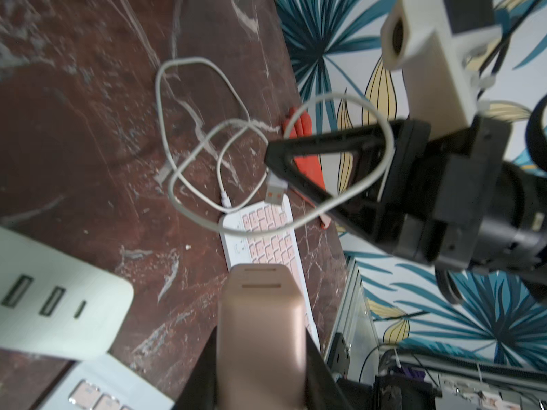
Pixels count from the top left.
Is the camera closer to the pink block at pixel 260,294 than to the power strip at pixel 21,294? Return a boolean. True
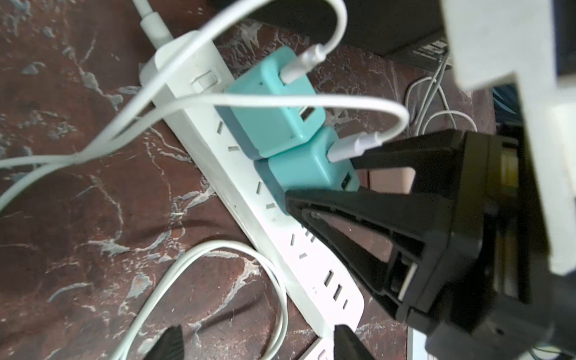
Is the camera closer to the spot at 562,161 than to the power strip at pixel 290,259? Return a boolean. True
